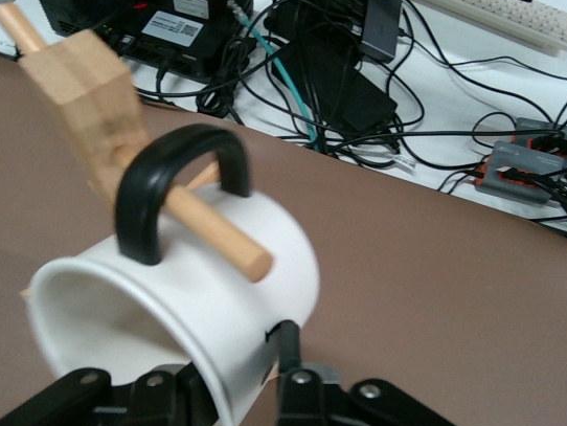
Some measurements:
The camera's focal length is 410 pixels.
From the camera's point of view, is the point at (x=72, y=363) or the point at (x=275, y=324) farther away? the point at (x=72, y=363)
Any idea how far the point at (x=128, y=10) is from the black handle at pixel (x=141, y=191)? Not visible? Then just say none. 0.562 meters
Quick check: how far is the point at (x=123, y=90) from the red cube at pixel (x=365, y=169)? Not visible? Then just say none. none
